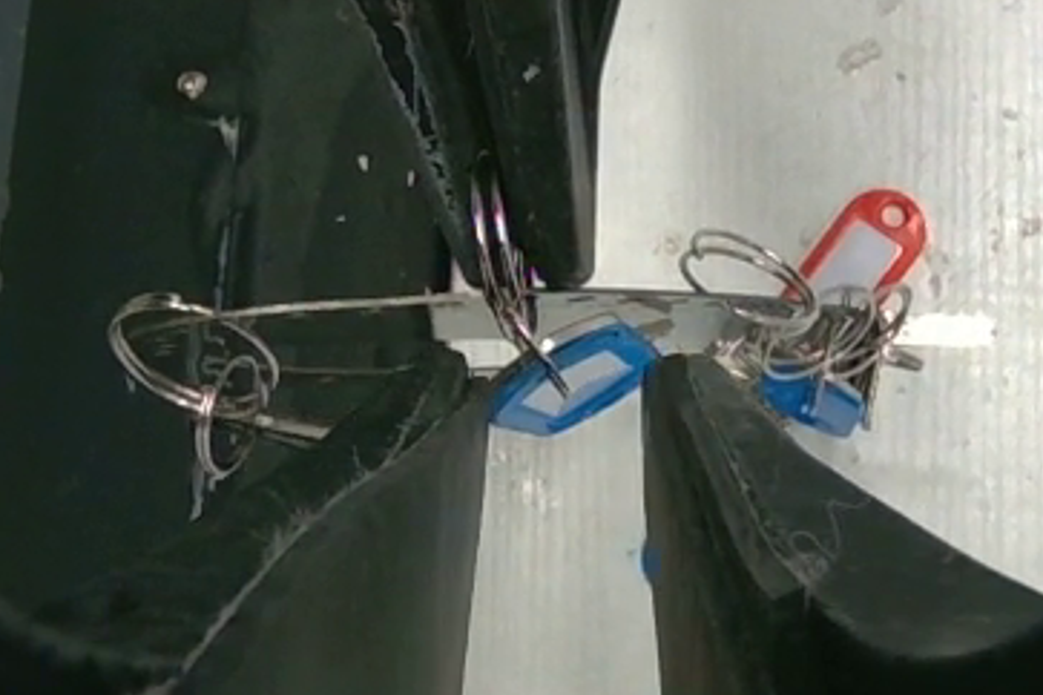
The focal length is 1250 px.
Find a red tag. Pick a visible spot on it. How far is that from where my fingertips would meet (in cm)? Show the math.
Where the fingertips would meet: at (557, 378), depth ≈ 14.9 cm
Red tag: at (866, 254), depth ≈ 32.4 cm
Ahead = object depth - fingertip depth = 32.4 - 14.9 = 17.5 cm
Right of the fingertips ≈ 7.6 cm
Down from the fingertips ≈ -1.1 cm
Straight-line distance = √(ahead² + right² + down²) = √(17.5² + 7.6² + (-1.1)²) = 19.1 cm
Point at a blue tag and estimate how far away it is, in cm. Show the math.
Position in the image: (823, 406)
Opposite edges: (761, 384), (862, 418)
Size in pixels = √((862 - 761)² + (418 - 384)²) = 107 px
Actual size ≈ 2.7 cm
Distance = focal length × actual size / size in pixels = 1250 × 2.7 / 107 = 31.5 cm
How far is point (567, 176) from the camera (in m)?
0.143
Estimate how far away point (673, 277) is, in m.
0.332
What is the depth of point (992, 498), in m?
0.308
